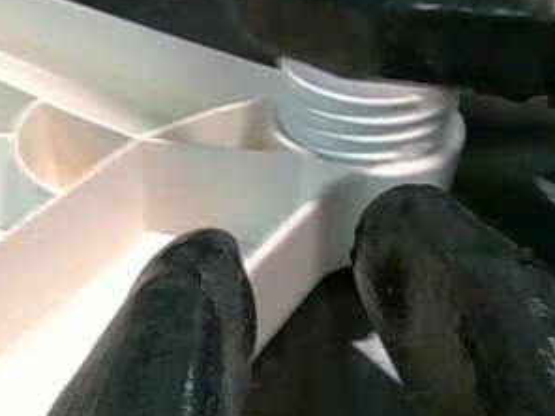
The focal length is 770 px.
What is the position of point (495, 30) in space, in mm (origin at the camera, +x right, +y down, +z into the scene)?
(41, -33, 141)

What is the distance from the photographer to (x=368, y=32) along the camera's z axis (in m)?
0.15

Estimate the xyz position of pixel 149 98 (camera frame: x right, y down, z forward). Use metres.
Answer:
(-0.038, -0.033, 0.222)

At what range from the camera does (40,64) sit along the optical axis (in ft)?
0.79

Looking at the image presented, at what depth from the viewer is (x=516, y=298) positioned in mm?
71

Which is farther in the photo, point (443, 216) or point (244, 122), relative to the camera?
point (244, 122)

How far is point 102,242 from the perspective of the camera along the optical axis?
0.605ft

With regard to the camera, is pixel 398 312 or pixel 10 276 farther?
pixel 10 276

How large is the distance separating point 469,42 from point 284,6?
39mm

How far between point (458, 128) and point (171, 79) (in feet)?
0.27

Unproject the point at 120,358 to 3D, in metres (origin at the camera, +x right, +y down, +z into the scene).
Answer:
(-0.014, 0.013, 0.068)

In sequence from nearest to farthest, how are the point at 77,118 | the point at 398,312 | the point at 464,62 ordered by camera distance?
the point at 398,312 < the point at 464,62 < the point at 77,118

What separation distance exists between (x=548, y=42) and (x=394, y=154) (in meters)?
0.04

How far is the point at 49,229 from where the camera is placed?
0.554 feet

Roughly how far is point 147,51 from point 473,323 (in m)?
0.17

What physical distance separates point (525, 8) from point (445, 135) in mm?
45

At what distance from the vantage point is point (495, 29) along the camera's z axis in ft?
0.46

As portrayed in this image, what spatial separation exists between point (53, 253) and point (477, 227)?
0.11 metres

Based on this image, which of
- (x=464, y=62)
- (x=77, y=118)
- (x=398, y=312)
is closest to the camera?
(x=398, y=312)

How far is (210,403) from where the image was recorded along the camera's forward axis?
0.07m

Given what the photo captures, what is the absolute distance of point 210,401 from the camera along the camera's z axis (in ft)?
0.22

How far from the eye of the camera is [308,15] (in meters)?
0.16

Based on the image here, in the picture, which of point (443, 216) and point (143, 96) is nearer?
point (443, 216)
